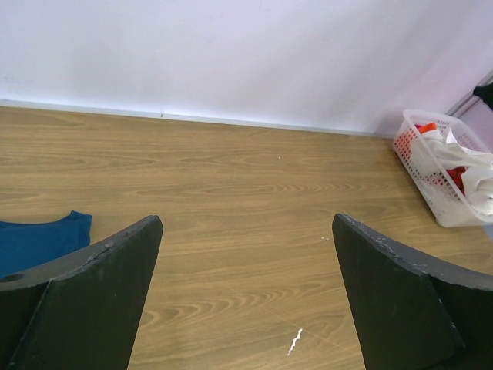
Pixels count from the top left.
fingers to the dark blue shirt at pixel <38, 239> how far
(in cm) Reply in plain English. Right now, the dark blue shirt at pixel <38, 239> is 39.8 cm from the gripper tips.
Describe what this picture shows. A robot gripper's two dark fingers are over a wood-grain surface next to a white wall, with dark blue fabric on the left and a white plastic basket of cloth or bags on the right.
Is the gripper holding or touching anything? No, its two fingers are open with nothing between them.
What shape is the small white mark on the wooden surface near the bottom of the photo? A short, thin streak
